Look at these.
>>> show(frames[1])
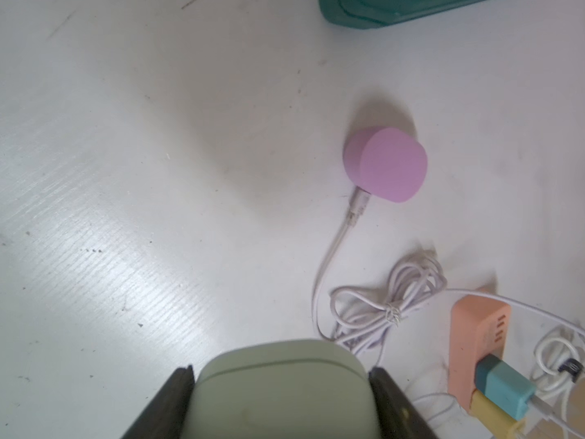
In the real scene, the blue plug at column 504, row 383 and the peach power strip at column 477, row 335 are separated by 5.1 cm, point to point.
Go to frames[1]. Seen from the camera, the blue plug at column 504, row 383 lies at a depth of 28.8 cm.
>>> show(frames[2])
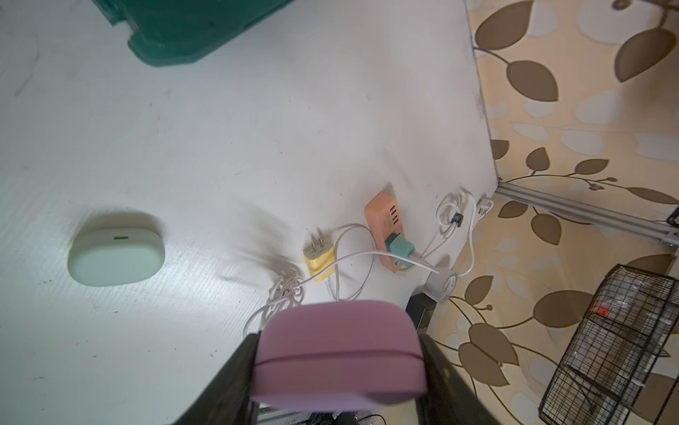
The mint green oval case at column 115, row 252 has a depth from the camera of 18.4 cm.
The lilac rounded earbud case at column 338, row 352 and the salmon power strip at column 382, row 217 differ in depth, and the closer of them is the lilac rounded earbud case.
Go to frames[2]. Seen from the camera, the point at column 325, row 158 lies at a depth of 30.8 cm.
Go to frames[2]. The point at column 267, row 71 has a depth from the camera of 23.2 cm.
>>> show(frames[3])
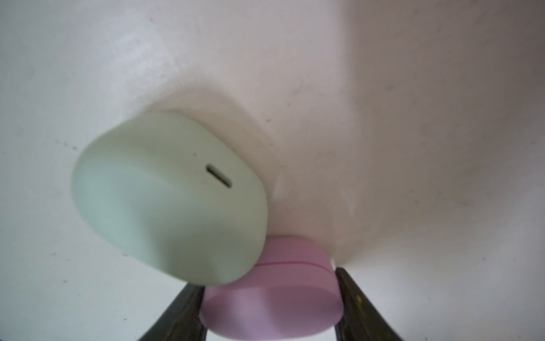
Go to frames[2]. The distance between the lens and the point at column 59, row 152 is 16.6 cm.
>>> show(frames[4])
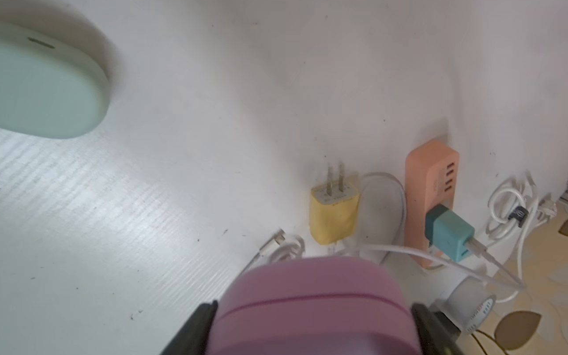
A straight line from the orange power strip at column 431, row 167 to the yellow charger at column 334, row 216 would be 11.7 cm long.
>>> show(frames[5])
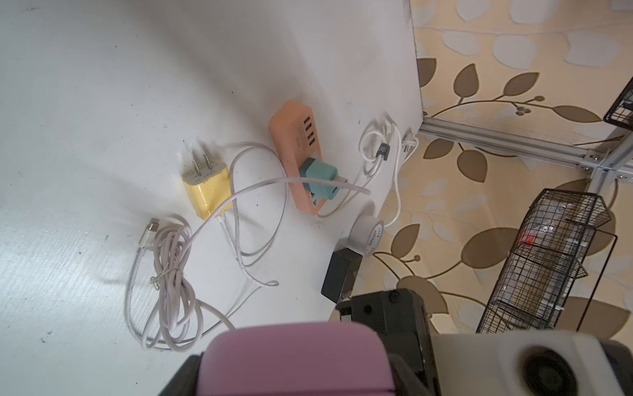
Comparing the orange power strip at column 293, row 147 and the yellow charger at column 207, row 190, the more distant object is the orange power strip.
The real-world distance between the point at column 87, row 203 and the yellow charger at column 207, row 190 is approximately 9.3 cm.
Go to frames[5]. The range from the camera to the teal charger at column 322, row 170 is 34.7 cm.
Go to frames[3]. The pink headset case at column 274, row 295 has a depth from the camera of 6.9 cm.
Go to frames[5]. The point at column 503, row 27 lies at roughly 53.3 cm from the camera.
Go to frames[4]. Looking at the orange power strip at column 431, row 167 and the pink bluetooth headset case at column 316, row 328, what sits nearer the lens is the pink bluetooth headset case.
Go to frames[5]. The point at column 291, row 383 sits 7.0 cm from the camera.
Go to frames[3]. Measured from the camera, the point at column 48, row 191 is 7.7 cm away.
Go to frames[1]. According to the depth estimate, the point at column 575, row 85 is 27.4 cm from the camera.
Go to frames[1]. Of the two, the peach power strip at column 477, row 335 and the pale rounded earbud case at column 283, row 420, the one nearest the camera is the pale rounded earbud case.
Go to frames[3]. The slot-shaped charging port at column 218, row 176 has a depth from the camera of 5.7 cm.
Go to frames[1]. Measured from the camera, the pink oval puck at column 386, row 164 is 18.1 cm away.
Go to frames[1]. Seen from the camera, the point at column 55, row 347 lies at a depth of 15.5 cm.
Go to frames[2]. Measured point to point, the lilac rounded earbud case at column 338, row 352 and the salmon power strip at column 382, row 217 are 31.5 cm apart.
